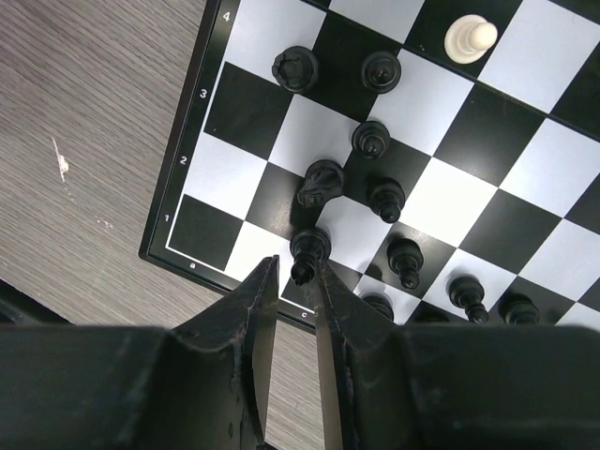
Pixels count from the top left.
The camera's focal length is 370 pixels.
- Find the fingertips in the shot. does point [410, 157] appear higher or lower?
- Point [410, 157] is higher in the shot.
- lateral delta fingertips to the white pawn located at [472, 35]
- Looks like 5.7cm right.
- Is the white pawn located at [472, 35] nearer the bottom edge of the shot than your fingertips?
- No.
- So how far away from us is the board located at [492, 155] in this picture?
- 14.9cm, roughly.
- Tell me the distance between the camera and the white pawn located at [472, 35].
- The camera is 11.6cm from the white pawn located at [472, 35].
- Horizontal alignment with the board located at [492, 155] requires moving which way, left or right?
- Right, that's it.
